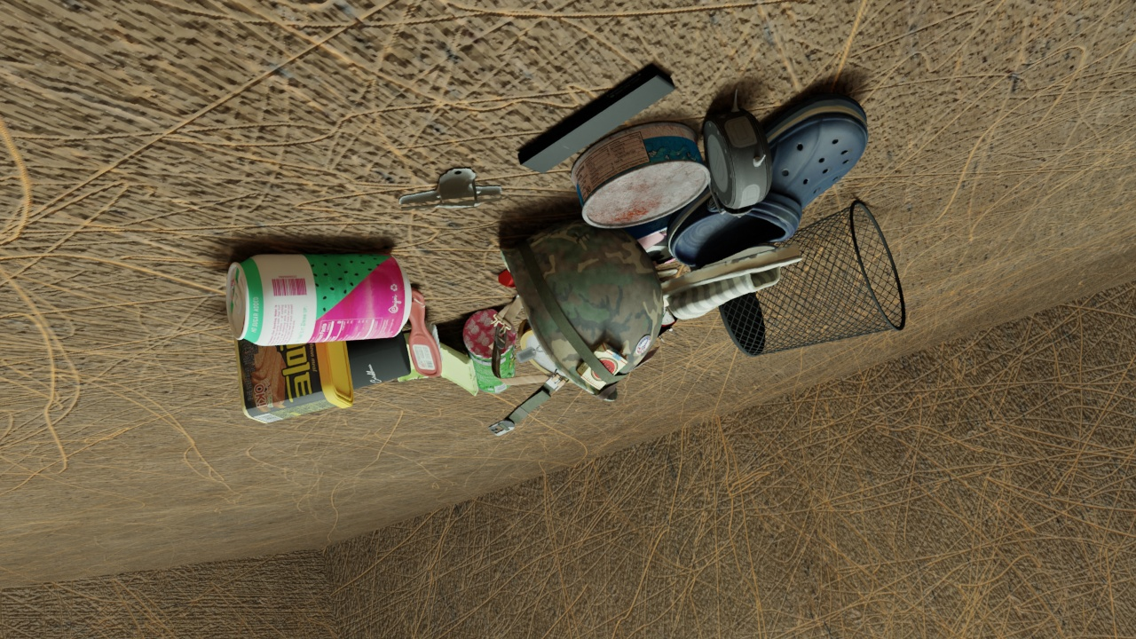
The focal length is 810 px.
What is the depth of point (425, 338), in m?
1.019
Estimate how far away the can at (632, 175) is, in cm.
80.5
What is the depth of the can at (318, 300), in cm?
81.8
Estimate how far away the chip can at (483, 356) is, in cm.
121.1
